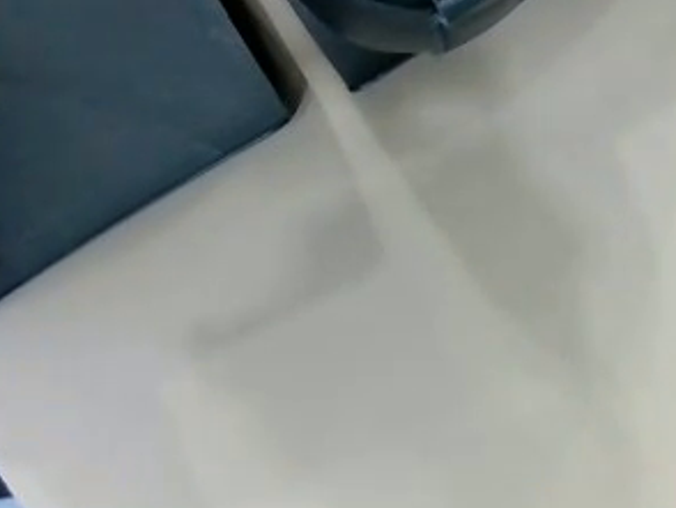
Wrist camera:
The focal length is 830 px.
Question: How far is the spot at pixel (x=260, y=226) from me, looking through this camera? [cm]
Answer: 35.5

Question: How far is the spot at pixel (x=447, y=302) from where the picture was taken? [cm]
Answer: 34.9

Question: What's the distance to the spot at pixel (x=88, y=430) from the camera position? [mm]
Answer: 380

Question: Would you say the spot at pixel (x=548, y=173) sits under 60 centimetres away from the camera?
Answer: Yes.

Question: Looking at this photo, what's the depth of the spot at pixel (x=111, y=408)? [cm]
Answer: 37.7

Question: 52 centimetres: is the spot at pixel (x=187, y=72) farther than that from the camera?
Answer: No.

